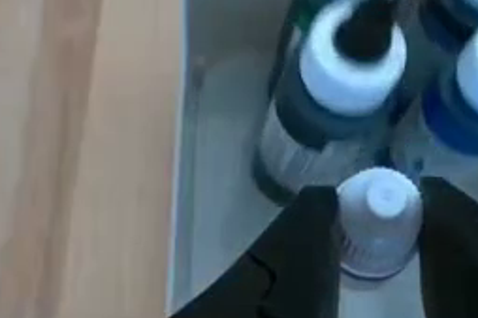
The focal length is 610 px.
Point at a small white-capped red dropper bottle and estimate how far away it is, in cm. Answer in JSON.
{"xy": [373, 222], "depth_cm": 8.9}
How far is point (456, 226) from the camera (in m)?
0.084
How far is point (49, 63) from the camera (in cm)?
25.2
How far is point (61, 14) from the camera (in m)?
0.264
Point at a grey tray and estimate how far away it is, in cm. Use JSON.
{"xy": [204, 132], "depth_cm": 24.7}
